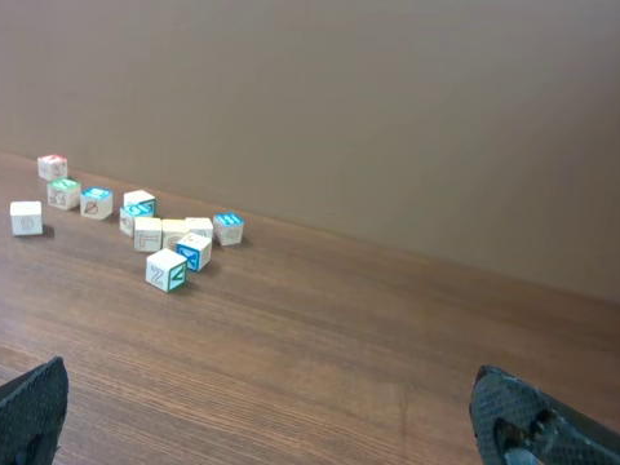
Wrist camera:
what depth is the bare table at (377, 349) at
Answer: About 41.7 cm from the camera.
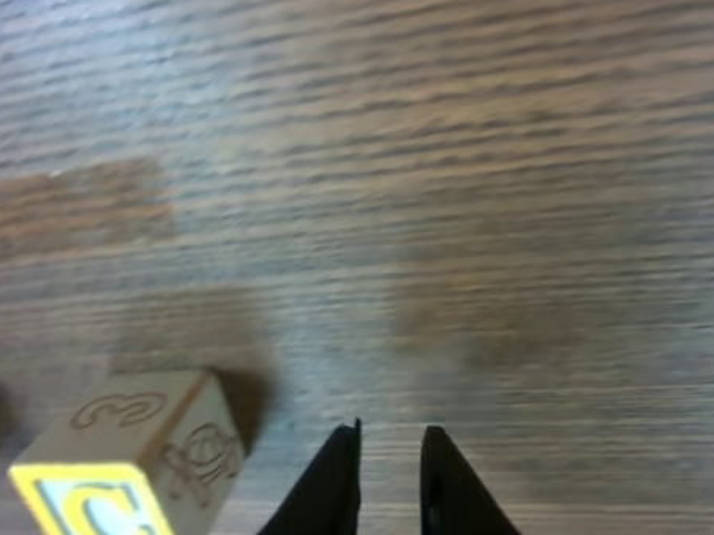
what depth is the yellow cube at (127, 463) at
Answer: About 9.6 cm from the camera.
